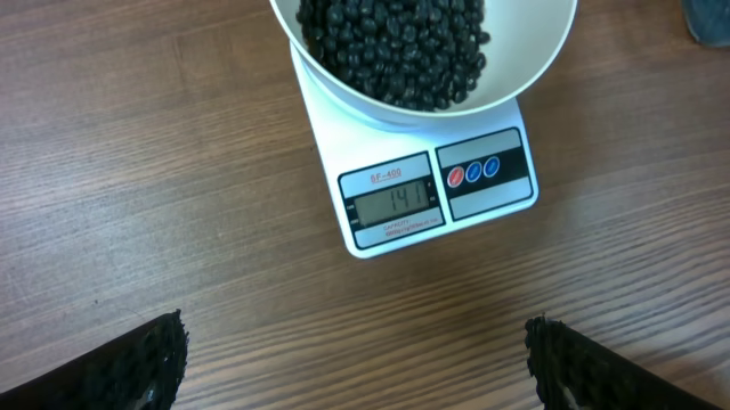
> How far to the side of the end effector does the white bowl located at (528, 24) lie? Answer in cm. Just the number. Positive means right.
9.9
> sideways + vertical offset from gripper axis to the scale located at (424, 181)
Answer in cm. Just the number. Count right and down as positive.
(4.2, 2.9)
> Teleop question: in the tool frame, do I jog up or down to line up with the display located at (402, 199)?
down
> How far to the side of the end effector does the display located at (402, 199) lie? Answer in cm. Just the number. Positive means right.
2.6
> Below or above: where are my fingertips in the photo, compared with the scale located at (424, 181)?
below
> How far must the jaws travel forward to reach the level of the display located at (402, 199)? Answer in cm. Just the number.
16.8
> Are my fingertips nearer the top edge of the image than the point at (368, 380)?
yes
